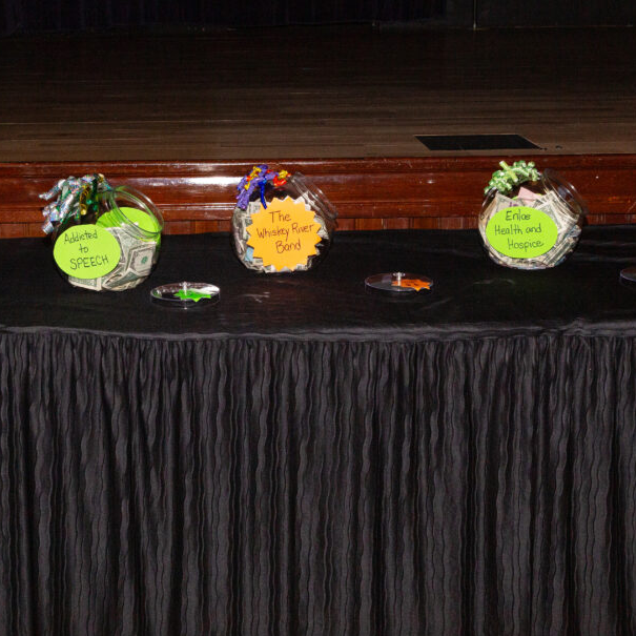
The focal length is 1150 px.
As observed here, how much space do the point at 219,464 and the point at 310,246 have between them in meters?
0.36

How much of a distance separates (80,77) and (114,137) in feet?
6.92

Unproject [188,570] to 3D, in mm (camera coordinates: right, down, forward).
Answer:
(-170, 332, 1519)

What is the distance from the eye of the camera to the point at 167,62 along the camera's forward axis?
6.06m

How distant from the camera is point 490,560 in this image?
1.55 metres

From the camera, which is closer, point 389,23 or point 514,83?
point 514,83

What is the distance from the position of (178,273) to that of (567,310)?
563 mm

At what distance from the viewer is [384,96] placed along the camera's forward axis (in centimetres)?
432

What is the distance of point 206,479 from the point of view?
1493 mm

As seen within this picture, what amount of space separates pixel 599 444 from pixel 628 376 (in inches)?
3.8

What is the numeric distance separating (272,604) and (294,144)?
1.77 metres

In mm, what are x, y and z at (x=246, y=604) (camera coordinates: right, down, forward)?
(-95, 381, 1535)

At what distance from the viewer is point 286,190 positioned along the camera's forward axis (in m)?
1.61

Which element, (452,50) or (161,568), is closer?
(161,568)

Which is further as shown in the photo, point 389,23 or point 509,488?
point 389,23

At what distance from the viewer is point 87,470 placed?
1.48 m

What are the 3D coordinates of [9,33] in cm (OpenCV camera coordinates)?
(-209, -194, 780)

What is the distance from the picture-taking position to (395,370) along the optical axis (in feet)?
4.83

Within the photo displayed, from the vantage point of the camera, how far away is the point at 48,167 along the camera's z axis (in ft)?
8.35

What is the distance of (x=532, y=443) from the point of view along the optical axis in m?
1.51

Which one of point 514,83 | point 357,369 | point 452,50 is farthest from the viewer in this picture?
point 452,50

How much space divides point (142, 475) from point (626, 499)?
24.9 inches

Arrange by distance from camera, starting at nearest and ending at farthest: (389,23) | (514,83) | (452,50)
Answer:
(514,83)
(452,50)
(389,23)
